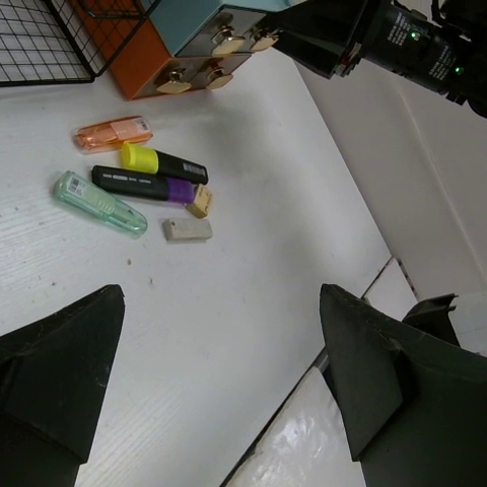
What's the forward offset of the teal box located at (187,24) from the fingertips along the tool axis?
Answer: 0.286 m
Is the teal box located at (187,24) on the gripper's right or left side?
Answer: Left
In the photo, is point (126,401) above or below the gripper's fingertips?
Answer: Below
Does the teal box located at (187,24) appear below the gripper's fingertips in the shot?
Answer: No
